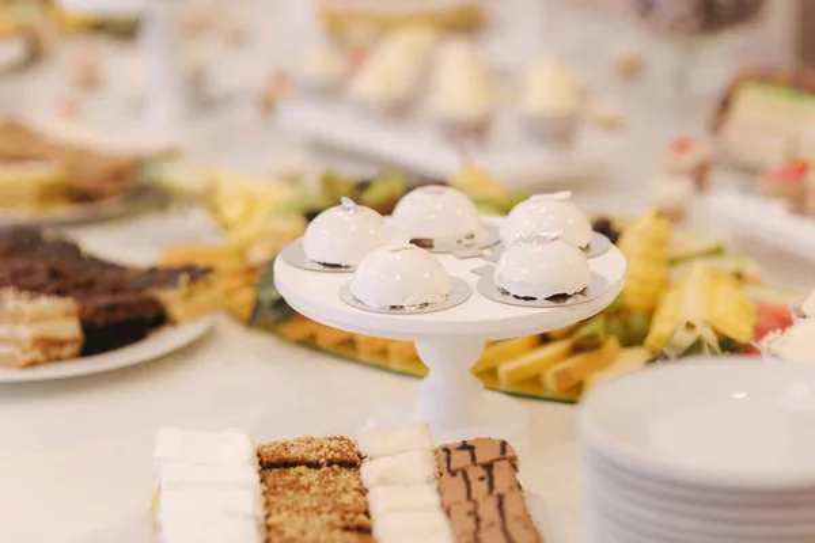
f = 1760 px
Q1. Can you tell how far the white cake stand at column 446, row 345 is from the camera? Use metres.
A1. ~1.177 m

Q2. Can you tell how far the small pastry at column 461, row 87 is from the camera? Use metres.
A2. ~1.836 m

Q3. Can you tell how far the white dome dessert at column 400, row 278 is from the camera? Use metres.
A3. ~1.118 m

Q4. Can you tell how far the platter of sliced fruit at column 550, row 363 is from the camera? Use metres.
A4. ~1.269 m

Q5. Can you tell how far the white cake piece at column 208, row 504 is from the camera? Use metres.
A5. ~1.037 m

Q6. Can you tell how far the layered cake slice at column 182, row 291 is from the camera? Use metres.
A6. ~1.394 m

